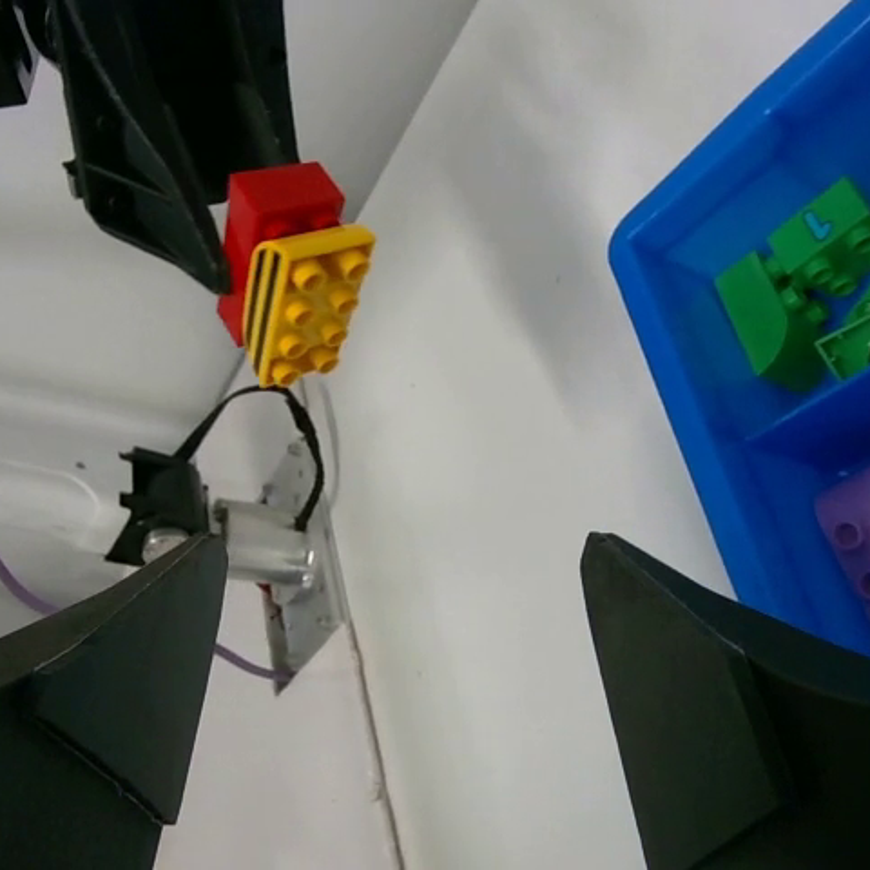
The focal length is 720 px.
From the camera's viewpoint, should the red lego at (281,200) be moved right or left to close the sideways gap to the green lego at (836,240)?
right
With sorted(objs, key=lambda o: o.x), would the green lego at (836,240) appear before or after a detection at the image's centre column?
after
